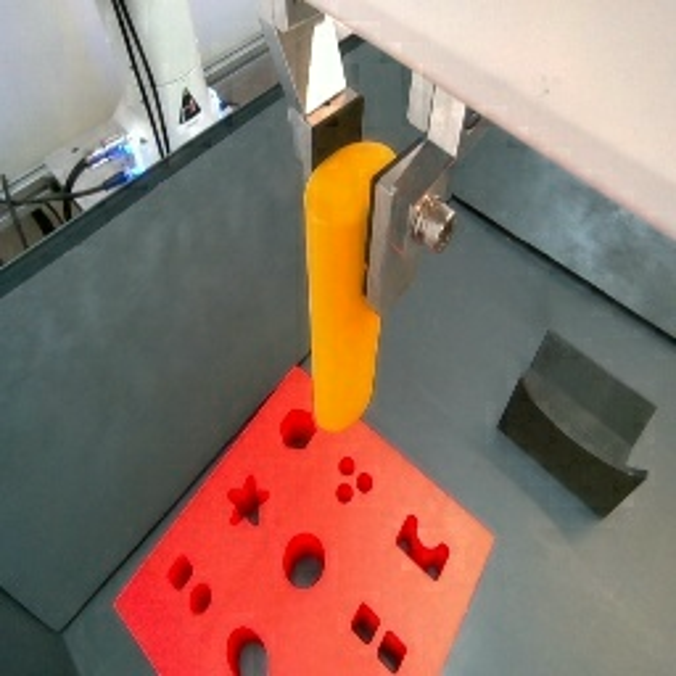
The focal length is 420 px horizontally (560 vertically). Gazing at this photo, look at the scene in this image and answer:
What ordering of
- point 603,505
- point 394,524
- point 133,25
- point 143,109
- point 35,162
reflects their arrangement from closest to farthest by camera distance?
point 394,524 → point 603,505 → point 133,25 → point 143,109 → point 35,162

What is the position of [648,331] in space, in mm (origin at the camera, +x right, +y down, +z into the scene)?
(406, -9, 522)

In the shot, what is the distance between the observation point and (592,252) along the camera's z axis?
55.1 cm

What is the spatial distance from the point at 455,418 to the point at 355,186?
38.2 centimetres

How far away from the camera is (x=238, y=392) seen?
1.507 feet

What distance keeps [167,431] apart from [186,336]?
0.245 ft

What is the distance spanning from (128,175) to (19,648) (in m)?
0.474

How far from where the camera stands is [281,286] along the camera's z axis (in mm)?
486

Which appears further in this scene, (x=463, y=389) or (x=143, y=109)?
(x=143, y=109)

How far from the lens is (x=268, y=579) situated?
1.129ft

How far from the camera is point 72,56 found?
0.740 metres

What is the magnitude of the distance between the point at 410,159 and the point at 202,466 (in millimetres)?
389

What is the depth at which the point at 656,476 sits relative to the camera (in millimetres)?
433

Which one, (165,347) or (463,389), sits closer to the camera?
(165,347)

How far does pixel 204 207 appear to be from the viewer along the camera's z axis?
17.21 inches

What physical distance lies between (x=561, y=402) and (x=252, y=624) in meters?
0.373

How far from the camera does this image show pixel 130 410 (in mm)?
399

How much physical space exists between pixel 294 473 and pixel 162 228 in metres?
0.226

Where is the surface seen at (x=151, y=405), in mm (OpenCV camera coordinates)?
(-177, 48, 410)

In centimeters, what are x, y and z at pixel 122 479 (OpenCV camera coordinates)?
(-20.0, 10.0, 39.6)

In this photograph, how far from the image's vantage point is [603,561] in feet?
1.292

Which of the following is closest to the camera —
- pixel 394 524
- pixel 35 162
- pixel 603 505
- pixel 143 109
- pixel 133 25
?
pixel 394 524

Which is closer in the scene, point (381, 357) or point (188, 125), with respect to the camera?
point (381, 357)
